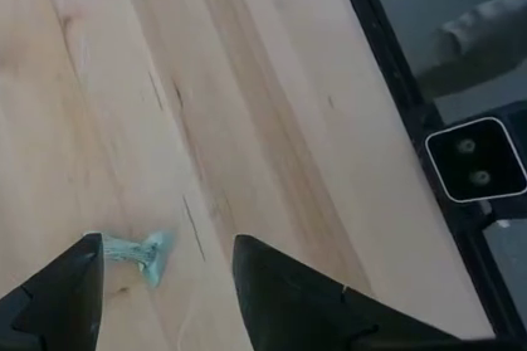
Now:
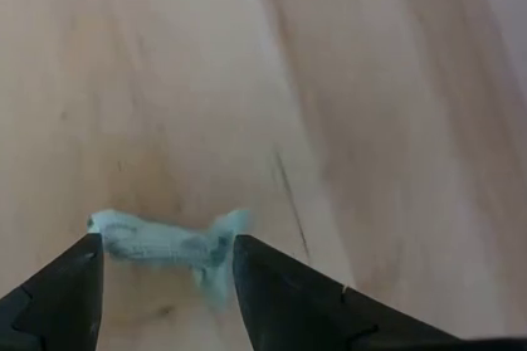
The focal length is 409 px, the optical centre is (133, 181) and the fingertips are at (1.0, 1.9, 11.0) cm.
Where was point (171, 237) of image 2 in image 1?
[126, 245]
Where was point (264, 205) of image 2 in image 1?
[177, 228]
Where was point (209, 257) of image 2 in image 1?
[146, 256]
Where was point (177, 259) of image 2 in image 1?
[129, 257]
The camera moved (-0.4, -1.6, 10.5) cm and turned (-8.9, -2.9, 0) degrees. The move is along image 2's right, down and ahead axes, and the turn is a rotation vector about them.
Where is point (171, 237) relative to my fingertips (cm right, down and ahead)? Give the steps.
Same point in image 1: (126, 245)
Lens distortion: small
Without the rotation = (126, 245) rotated by (8.9, 2.9, 0) degrees = (147, 181)
Parallax in y = 181 - 237 = -56 px
Pixels from centre = 181 - 181 = 0 px
Depth = (focal length × move down - pixels from centre × move ahead) / parallax = (409 × (-1.6) - 0 × 10.5) / (-56) = (-654.4 - 0) / (-56) = -654.4 / (-56) = 11.7 cm
Right of the camera = (x - centre x) × depth / focal length = (171 - 133) × 11.7 / 409 = 1.1 cm
Down from the camera = (y - centre y) × depth / focal length = (237 - 181) × 11.7 / 409 = 1.6 cm
From the fingertips = (right, down, depth) - fingertips = (1.1, 1.6, 11.7) - (1.0, 1.9, 11.0) = (0.1, -0.3, 0.7) cm
Between the fingers? maybe
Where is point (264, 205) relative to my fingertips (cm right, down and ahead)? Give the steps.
Same point in image 1: (177, 228)
Lens distortion: small
Without the rotation = (177, 228) rotated by (8.9, 2.9, 0) degrees = (198, 164)
Parallax in x = 198 - 264 = -66 px
Pixels from centre = 198 - 133 = 65 px
Depth = (focal length × move right - pixels from centre × move ahead) / parallax = (409 × (-0.4) - 65 × 10.5) / (-66) = (-163.6 - 682.5) / (-66) = -846.1 / (-66) = 12.8 cm
Right of the camera = (x - centre x) × depth / focal length = (264 - 133) × 12.8 / 409 = 4.1 cm
Down from the camera = (y - centre y) × depth / focal length = (205 - 181) × 12.8 / 409 = 0.8 cm
From the fingertips = (right, down, depth) - fingertips = (4.1, 0.8, 12.8) - (1.0, 1.9, 11.0) = (3.1, -1.1, 1.8) cm
Between the fingers? no
